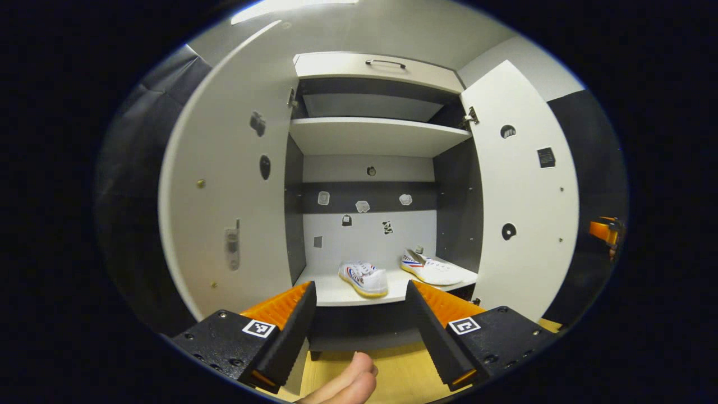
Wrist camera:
**Which of the point at 437,228 and the point at 346,76 is at the front, depth-wise?
1. the point at 346,76
2. the point at 437,228**
1. the point at 346,76

**I need the actual distance from the point at 420,252 to the point at 346,76, not the on-screen one.
1. 0.446 metres
2. 0.708 metres**
2. 0.708 metres

**distance from the point at 380,276 to the point at 437,228?
1. 0.688 metres
2. 0.211 metres
3. 0.381 metres
4. 1.241 metres**
3. 0.381 metres

**Check if the point at 420,252 is closer to camera than the point at 374,129.
1. No
2. Yes**
1. No

**Is the point at 380,276 nearer to the camera than the point at 369,244, or the other way round?
1. the point at 380,276
2. the point at 369,244**
1. the point at 380,276

**Say the depth of the point at 411,220.
1. 1.909 metres
2. 0.622 metres
3. 1.089 metres
4. 0.355 metres**
2. 0.622 metres

**Find the real distance, not the image one, between the point at 369,244 and the point at 411,220.
1. 0.095 metres
2. 0.181 metres
3. 0.343 metres**
2. 0.181 metres

